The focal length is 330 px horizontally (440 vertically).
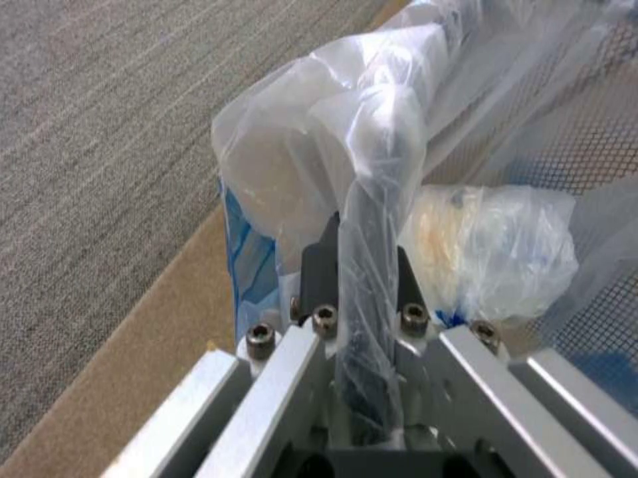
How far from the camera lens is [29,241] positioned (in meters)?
0.426

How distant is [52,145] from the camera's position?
485 millimetres

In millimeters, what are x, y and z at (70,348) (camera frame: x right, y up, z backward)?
(-303, -98, -391)

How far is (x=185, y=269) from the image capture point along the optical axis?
1.517 feet

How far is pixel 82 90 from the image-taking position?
1.754ft

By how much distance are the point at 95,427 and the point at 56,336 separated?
0.338 feet

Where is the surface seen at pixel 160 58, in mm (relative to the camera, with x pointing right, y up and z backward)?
(-297, 260, -604)

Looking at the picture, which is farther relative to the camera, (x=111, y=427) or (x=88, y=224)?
(x=88, y=224)

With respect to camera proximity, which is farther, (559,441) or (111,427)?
(111,427)

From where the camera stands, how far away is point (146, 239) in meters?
0.466

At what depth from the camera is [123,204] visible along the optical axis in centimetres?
47.7

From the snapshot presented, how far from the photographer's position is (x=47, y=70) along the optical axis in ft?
1.750

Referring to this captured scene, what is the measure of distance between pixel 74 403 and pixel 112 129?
320 mm

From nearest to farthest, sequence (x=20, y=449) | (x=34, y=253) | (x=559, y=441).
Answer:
1. (x=559, y=441)
2. (x=20, y=449)
3. (x=34, y=253)

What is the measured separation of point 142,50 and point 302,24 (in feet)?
1.146

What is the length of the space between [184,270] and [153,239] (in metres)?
0.059

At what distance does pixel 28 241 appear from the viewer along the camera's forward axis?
0.425m
